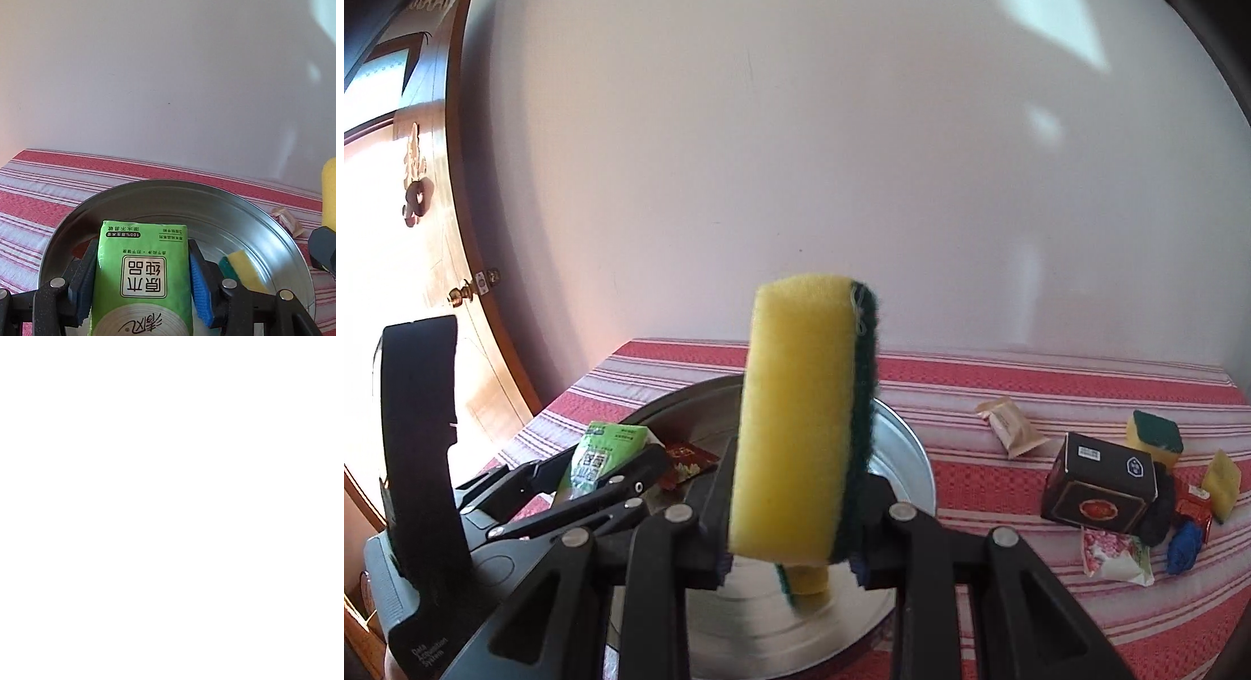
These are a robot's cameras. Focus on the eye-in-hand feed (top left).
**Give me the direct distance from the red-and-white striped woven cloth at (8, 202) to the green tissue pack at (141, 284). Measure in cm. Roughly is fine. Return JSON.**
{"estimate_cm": 36}

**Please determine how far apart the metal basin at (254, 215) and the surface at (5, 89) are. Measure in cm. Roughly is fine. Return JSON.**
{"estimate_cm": 68}

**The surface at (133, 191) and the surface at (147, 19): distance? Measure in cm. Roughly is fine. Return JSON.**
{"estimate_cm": 36}

